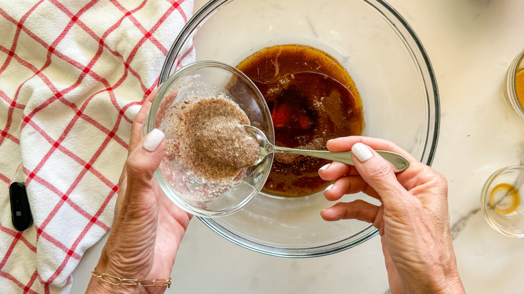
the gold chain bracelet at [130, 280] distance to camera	42.3 cm
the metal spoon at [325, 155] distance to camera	44.4 cm
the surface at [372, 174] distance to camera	40.4 cm
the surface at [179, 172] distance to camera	43.6 cm
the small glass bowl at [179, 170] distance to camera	43.5 cm
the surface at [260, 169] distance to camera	47.0 cm
